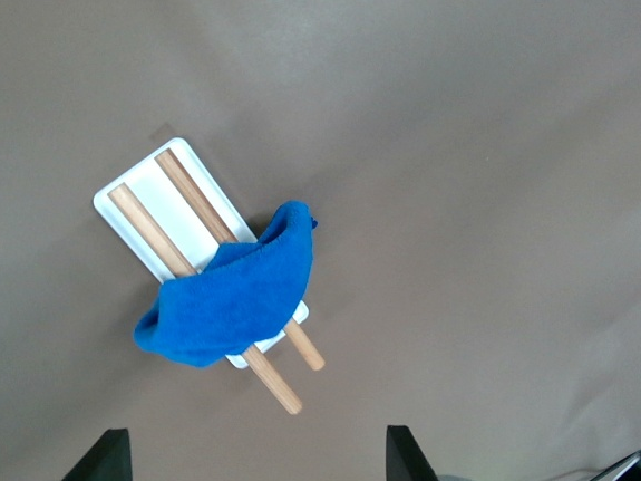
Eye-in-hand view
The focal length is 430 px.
1. Move the end effector until it points at the plush bright blue cloth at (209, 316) — how far in each direction, sideways and vertical?
left: 4.5 cm, then up: 1.9 cm
2. distance from camera to the plush bright blue cloth?
30.3 cm
